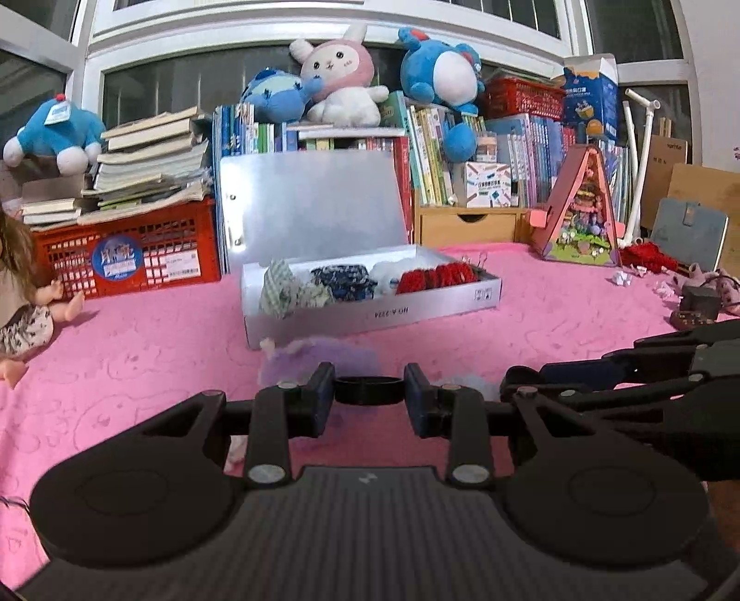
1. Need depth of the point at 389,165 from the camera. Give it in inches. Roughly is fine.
25
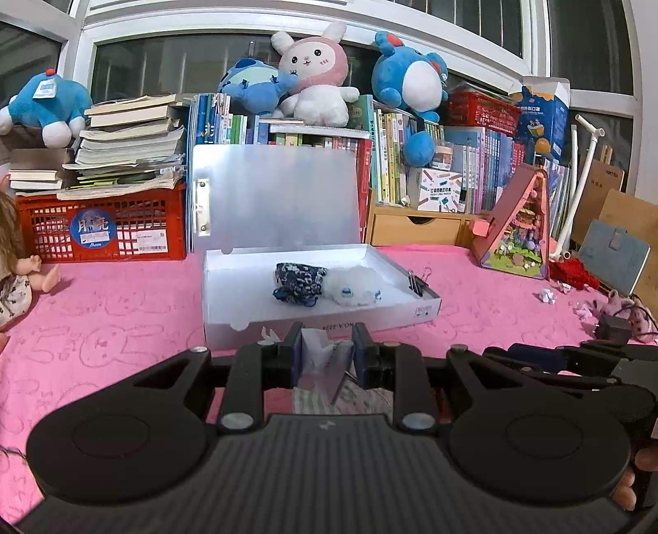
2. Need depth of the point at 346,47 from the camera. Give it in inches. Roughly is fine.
27
